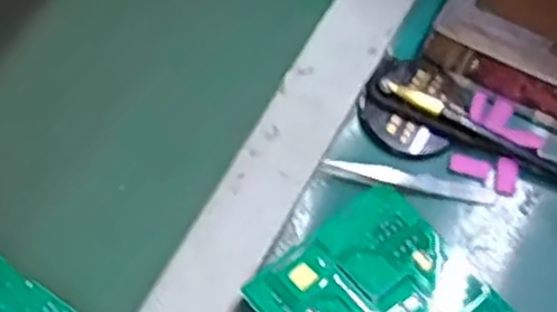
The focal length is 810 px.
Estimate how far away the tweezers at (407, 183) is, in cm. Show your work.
Edge pixels: (320, 164), (496, 198)
True span across the view ≈ 11.2 cm
Span in the image = √((496 − 320)² + (198 − 164)²) = 179 px
Distance = focal length × true span / span in the image = 810 × 11.2 / 179 = 50.7 cm
